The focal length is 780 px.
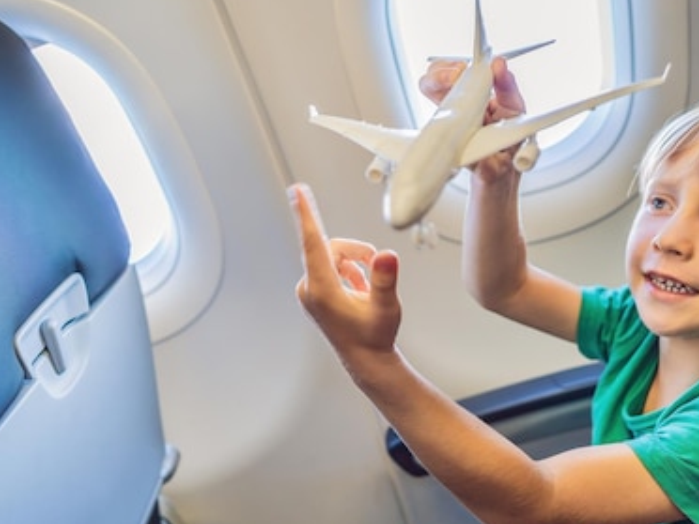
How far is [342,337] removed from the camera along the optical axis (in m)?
0.70

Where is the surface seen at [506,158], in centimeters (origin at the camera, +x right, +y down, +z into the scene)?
(21, -14, 103)

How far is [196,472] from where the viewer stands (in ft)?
6.02

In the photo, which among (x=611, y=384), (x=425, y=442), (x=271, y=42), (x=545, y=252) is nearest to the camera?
(x=425, y=442)

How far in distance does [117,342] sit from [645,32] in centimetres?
103

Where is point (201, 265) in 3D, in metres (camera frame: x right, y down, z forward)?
(-0.30, 0.01, 1.59)

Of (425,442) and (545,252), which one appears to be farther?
(545,252)

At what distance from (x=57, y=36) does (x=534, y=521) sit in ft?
3.57

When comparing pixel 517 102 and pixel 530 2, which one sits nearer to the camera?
pixel 517 102

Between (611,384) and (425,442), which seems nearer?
(425,442)

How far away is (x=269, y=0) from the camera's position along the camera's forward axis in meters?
1.30

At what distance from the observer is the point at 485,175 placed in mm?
1041

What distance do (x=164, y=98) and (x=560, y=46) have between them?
779 millimetres

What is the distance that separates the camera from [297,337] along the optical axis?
1.68m

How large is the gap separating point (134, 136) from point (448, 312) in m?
0.74

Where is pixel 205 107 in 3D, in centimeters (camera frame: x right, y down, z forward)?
(-25, -27, 140)

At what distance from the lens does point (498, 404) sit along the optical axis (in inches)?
57.4

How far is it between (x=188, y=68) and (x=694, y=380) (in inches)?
37.3

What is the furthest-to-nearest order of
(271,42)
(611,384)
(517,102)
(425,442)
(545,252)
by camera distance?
(545,252) > (271,42) > (611,384) > (517,102) > (425,442)

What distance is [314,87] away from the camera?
1374mm

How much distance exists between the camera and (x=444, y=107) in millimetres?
696

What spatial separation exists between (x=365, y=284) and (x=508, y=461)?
221 mm

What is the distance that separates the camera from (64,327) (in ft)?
3.19
